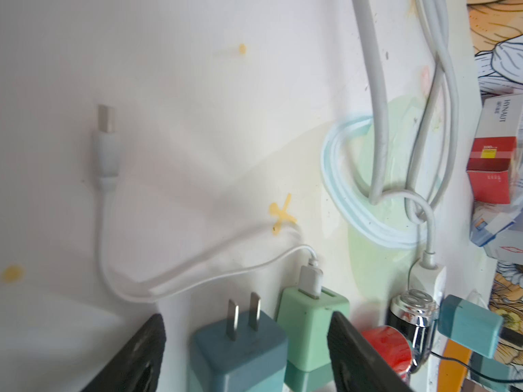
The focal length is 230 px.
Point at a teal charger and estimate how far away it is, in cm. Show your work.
Position in the image: (239, 347)
Opposite edges: (189, 350), (287, 351)
Size in the image = √((287 - 189)² + (351 - 350)²) = 98 px
True size ≈ 4.4 cm
Depth = focal length × true size / size in the image = 230 × 4.4 / 98 = 10.3 cm
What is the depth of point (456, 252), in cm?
39.4
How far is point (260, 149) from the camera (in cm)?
11.8
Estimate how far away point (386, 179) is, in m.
0.204
